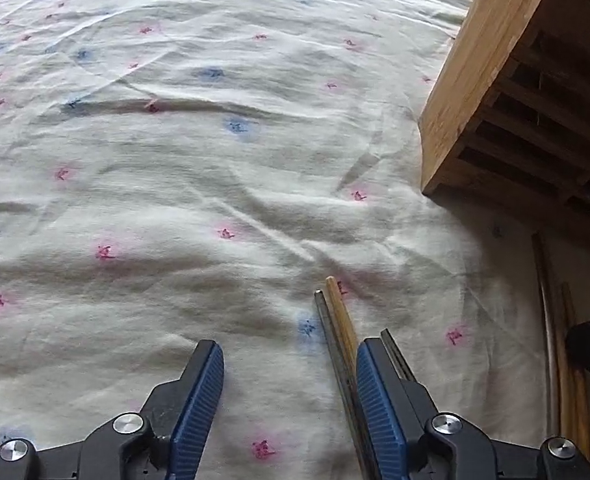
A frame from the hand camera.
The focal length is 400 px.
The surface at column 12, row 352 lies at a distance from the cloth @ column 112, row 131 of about 0.103 metres.
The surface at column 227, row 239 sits 0.147 metres from the camera.
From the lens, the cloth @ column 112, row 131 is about 0.162 metres away.
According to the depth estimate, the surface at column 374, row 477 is 0.113 metres from the camera.
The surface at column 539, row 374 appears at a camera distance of 0.145 metres.
